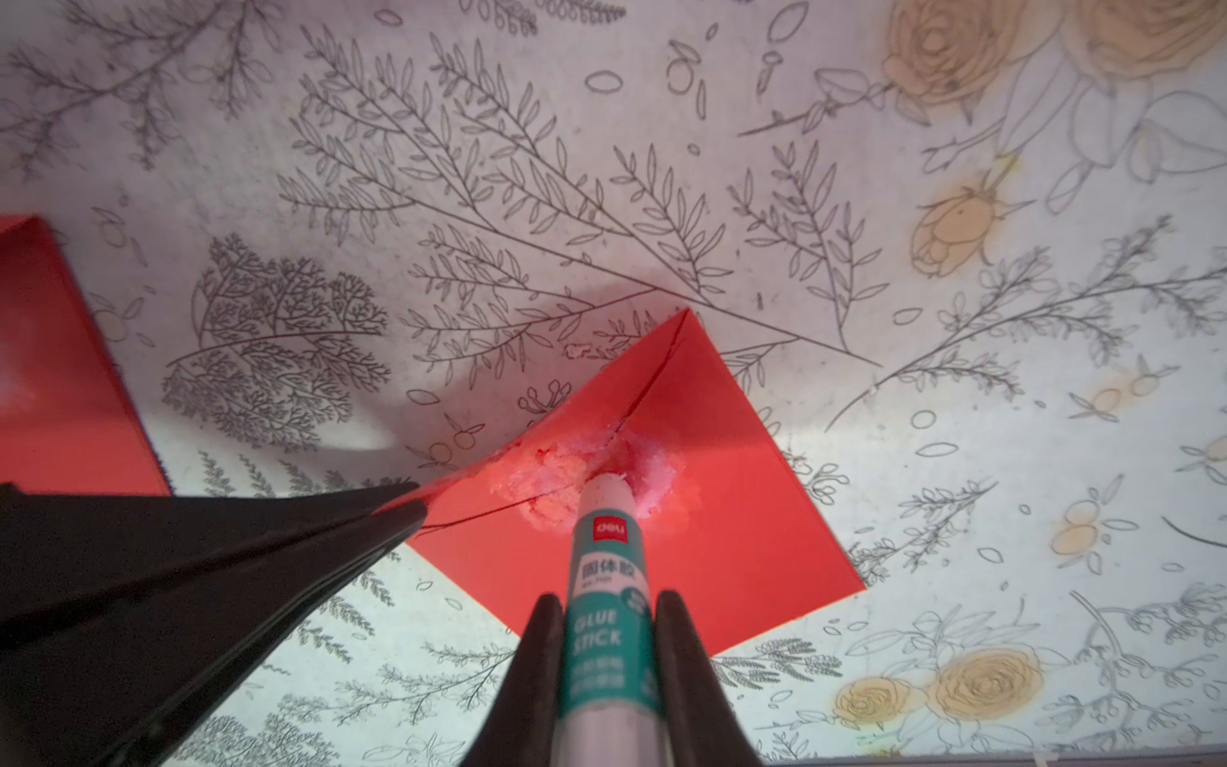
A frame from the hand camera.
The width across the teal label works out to 0.6 inches.
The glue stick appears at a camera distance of 2.5 inches.
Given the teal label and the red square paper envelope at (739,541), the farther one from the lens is the red square paper envelope.
